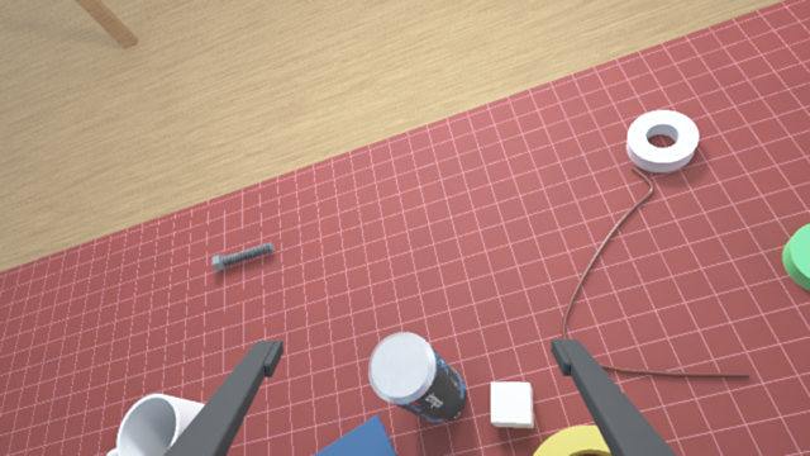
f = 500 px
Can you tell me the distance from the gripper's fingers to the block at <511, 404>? approx 0.299 meters
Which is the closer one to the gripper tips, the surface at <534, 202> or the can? That would be the can.
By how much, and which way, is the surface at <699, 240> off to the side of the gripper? That's 0.274 meters to the right.
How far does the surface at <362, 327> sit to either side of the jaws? About 0.056 meters to the left, I think.
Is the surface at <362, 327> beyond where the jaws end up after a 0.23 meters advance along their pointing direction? yes
